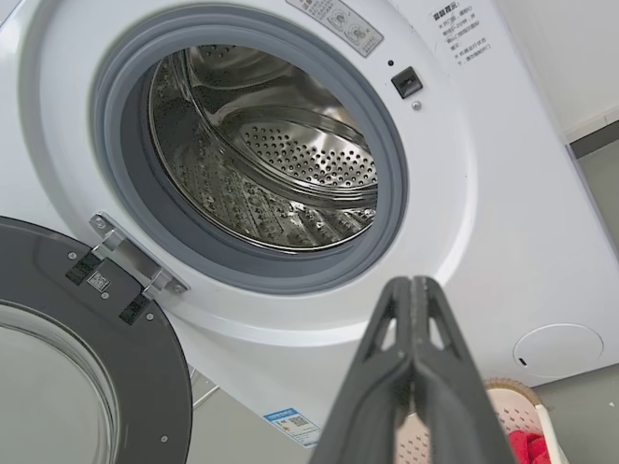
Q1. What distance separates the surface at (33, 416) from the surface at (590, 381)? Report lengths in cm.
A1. 67.8

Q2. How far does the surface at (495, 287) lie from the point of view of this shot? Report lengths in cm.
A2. 50.8

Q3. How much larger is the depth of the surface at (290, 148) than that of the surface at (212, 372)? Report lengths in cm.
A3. 19.2

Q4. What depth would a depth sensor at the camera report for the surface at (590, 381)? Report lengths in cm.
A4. 57.7

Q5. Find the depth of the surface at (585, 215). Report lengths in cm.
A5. 42.5

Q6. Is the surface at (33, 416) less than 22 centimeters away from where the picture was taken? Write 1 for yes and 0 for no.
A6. 0

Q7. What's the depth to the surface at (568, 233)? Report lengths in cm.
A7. 44.3

